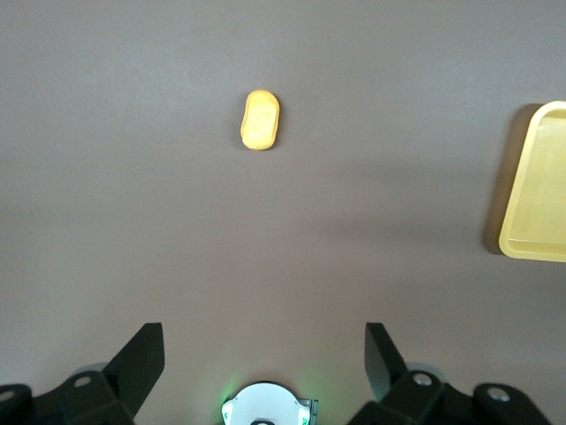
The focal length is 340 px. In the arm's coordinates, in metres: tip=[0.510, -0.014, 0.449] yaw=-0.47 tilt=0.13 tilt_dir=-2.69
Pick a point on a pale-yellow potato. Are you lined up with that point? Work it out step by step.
Pale-yellow potato: pixel (262, 121)
Going straight down, the gripper lands at: (299, 202)
Gap right in the picture ≈ -0.054 m
Gap up in the picture ≈ 0.135 m
Picture right, in the arm's axes = (cos(yaw), sin(yaw)) = (cos(-0.47), sin(-0.47)) = (0.892, -0.453)
Picture up, in the arm's axes = (-sin(yaw), cos(yaw)) = (0.453, 0.892)
Move = gap right * picture right + gap up * picture up = -0.054 * (0.892, -0.453) + 0.135 * (0.453, 0.892) = (0.013, 0.145) m
New position = tip + move = (0.510, -0.014) + (0.013, 0.145) = (0.523, 0.131) m
Length of the move = sqrt(0.013^2 + 0.145^2) = 0.146 m
Lined up (within 0.02 m)? 0.146 >= 0.02, so no
